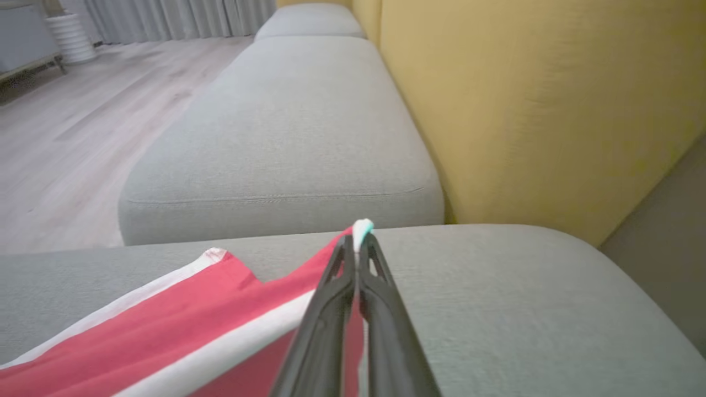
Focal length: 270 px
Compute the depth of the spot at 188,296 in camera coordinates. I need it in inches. ~9.2 inches
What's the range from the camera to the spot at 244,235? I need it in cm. ~42.5 centimetres
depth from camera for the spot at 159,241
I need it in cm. ~42.2 centimetres
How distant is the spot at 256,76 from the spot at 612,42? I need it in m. ~0.744 metres
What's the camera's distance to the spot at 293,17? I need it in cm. ~152.1 centimetres
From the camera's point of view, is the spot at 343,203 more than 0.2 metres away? Yes
